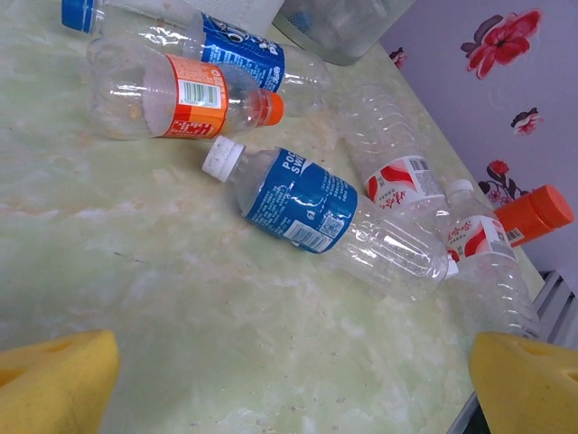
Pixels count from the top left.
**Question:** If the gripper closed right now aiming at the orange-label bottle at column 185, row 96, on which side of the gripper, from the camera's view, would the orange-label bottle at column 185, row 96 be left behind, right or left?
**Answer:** Left

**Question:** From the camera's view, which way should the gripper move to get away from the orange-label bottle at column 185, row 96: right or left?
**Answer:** Right

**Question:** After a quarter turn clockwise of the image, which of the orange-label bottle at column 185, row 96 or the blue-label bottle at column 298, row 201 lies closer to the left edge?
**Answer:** The blue-label bottle

